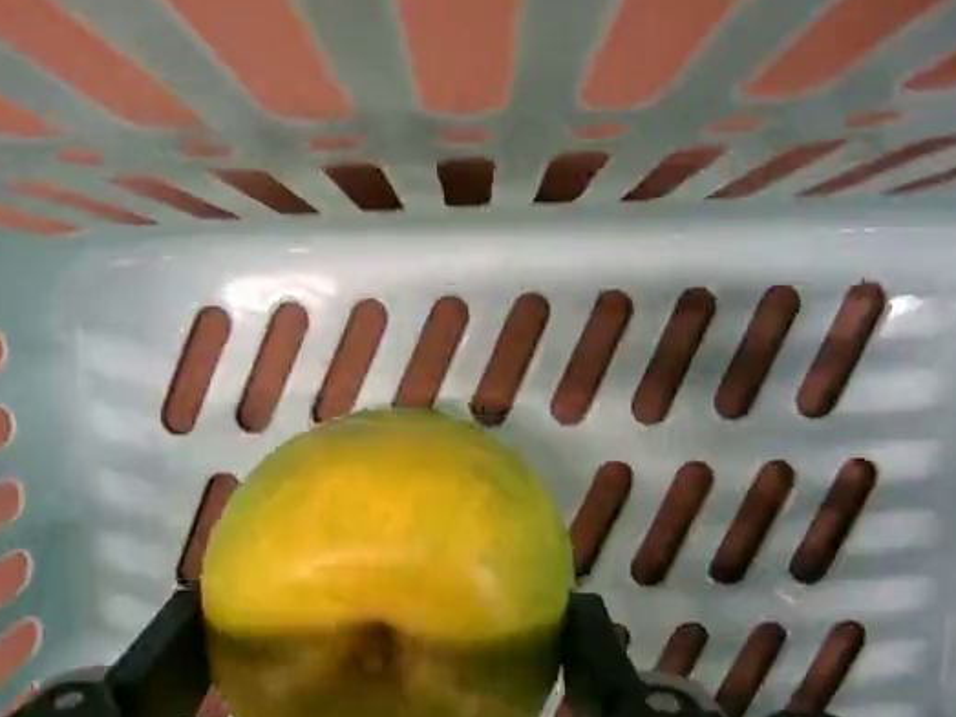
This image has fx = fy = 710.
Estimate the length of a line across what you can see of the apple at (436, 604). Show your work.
Real size ≈ 6.9 cm
Endpoints: (203, 604), (567, 604)
Apparent size = 567 - 203 = 364 px
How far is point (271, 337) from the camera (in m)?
0.20
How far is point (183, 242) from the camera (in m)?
0.19
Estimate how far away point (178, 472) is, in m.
0.20
